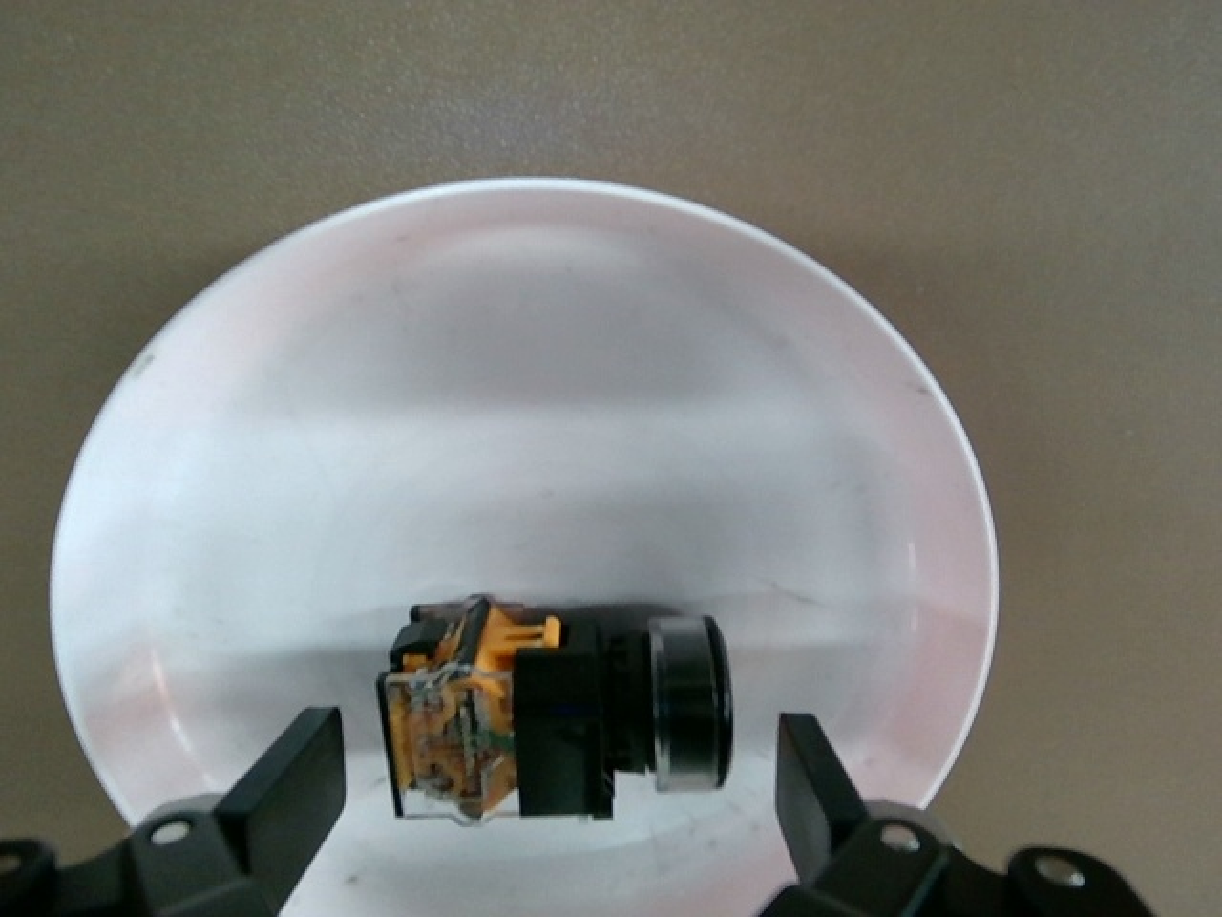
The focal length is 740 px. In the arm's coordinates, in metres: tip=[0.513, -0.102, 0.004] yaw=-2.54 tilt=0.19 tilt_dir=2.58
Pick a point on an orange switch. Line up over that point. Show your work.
Orange switch: at (556, 719)
Spot straight below the gripper: (567, 731)
Gap right in the picture ~ -0.002 m
Gap up in the picture ~ 0.024 m
Picture right, in the arm's axes = (cos(yaw), sin(yaw)) = (cos(-2.54), sin(-2.54)) = (-0.824, -0.566)
Picture up, in the arm's axes = (-sin(yaw), cos(yaw)) = (0.566, -0.824)
Move = gap right * picture right + gap up * picture up = -0.002 * (-0.824, -0.566) + 0.024 * (0.566, -0.824) = (0.015, -0.019) m
Target = tip + move = (0.513, -0.102) + (0.015, -0.019) = (0.528, -0.121) m
Distance to move = sqrt(0.015**2 + (-0.019)**2) = 0.024 m
Lined up already (within 0.02 m)? 0.024 >= 0.02, so no
